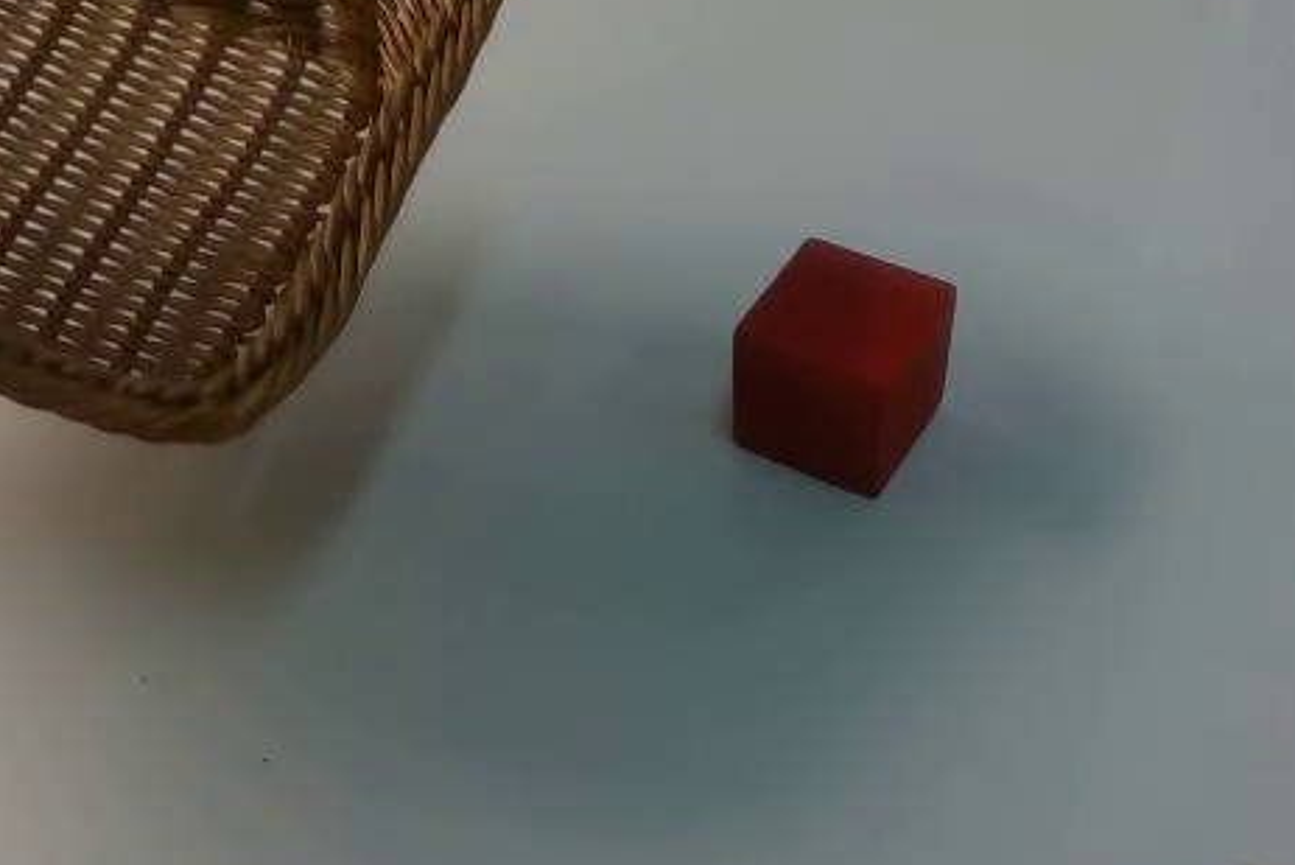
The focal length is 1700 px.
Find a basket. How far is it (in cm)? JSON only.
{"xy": [102, 130], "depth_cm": 48.5}
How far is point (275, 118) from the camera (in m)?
0.490
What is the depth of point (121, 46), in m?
0.502
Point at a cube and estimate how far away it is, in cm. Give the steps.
Location: (843, 365)
Opposite edges: (803, 471), (874, 258)
Apparent size = √((874 - 803)² + (471 - 258)²) = 225 px
Actual size ≈ 6.6 cm
Distance from the camera = focal length × actual size / apparent size = 1700 × 6.6 / 225 = 49.9 cm
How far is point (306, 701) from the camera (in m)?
0.478
